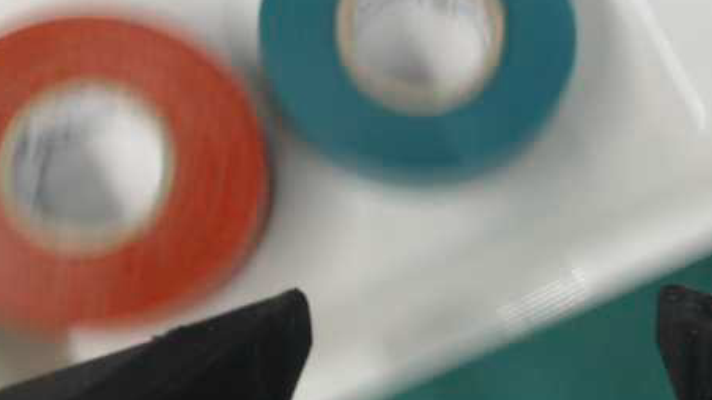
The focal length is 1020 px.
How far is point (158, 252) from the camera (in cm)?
21.5
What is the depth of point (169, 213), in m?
0.216
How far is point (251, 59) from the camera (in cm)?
24.3
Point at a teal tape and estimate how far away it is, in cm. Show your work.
Pixel: (463, 140)
Edge pixels: (260, 33), (574, 33)
Size in the image = 574 - 260 = 314 px
True size ≈ 7.0 cm
Distance from the camera = focal length * true size / size in the image = 1020 * 7.0 / 314 = 22.7 cm
